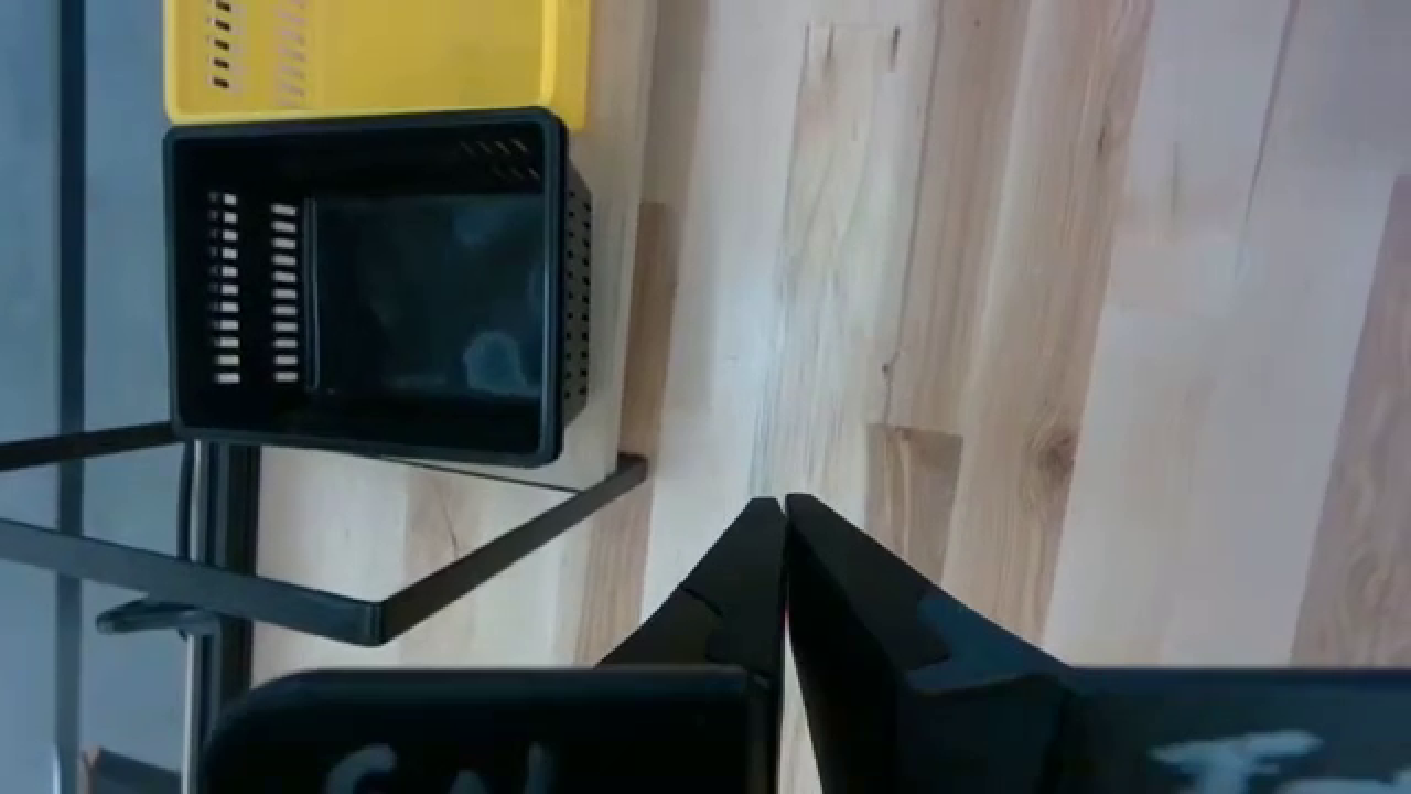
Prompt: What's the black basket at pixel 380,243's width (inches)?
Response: 6.0 inches.

